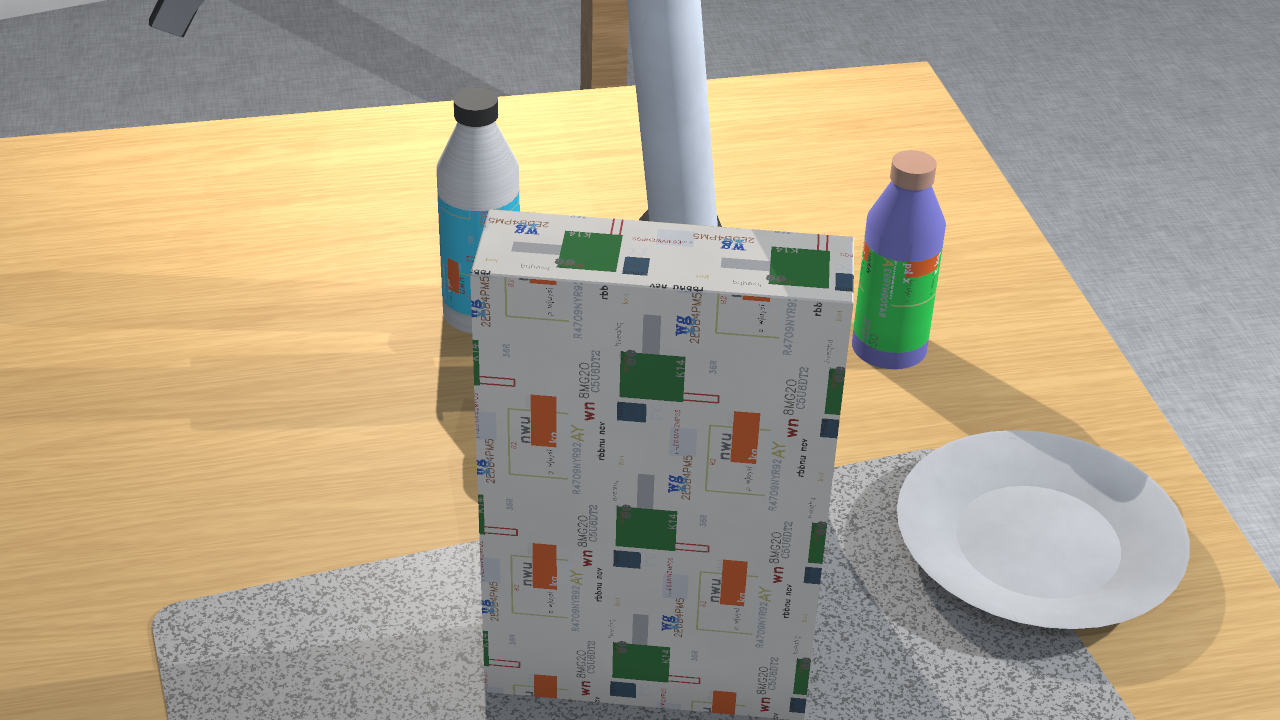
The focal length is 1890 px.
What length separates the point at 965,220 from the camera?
1.502m

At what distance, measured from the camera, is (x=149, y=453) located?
49.45 inches

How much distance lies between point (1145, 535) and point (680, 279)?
443 mm

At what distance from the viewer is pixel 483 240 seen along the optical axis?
0.935 metres

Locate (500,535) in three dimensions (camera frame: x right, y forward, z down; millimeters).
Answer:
(-75, 1018, 94)

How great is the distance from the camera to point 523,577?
1.036 m

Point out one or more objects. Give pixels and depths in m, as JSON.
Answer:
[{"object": "box", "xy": [655, 457], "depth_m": 0.974}, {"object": "bottle", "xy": [900, 266], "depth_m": 1.294}]

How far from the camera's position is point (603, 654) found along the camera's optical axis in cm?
106.7

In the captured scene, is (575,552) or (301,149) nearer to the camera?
(575,552)

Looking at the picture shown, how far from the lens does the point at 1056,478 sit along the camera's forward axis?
4.092 ft

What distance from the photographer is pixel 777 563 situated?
1.011m

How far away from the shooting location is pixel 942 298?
1.418 m

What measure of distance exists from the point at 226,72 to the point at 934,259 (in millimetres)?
1954

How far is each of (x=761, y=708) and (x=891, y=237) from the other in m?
0.361

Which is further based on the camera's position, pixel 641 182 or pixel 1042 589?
pixel 641 182

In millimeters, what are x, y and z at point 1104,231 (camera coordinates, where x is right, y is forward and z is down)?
(667, 2720, -184)

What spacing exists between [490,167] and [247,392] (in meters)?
0.229

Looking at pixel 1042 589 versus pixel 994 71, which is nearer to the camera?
pixel 1042 589
